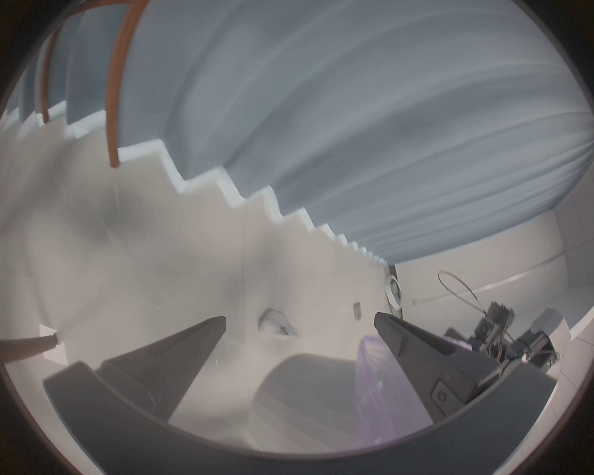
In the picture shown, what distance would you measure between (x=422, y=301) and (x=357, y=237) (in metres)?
1.687

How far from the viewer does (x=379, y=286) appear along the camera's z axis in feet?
4.877

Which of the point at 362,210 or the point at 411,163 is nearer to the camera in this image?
the point at 411,163

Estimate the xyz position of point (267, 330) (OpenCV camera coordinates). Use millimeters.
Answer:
(-90, 282, 440)

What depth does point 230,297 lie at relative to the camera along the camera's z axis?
402 millimetres

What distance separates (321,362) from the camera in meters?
0.576

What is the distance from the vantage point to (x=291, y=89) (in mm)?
257

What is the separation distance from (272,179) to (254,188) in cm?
6.5

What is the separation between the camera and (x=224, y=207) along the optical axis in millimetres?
461

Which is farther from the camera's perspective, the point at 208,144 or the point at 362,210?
the point at 362,210

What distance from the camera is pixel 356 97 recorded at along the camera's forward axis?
226 mm

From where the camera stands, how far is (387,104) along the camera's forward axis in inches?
8.54

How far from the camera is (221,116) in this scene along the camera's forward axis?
218mm

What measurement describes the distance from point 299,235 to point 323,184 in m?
0.280

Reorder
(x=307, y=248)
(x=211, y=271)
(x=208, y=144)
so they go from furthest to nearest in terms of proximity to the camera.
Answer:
(x=307, y=248)
(x=211, y=271)
(x=208, y=144)

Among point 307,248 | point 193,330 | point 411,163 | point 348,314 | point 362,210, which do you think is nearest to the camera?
point 193,330

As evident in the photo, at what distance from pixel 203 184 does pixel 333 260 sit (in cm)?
72.6

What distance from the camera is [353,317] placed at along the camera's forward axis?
0.899 meters

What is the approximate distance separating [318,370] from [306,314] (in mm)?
263

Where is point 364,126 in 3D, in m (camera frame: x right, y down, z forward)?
(0.184, -0.300, 0.359)

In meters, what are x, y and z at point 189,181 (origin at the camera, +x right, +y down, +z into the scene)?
(-0.294, -0.155, 0.374)

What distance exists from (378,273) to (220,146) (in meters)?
1.719

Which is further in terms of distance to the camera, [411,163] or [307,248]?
[307,248]
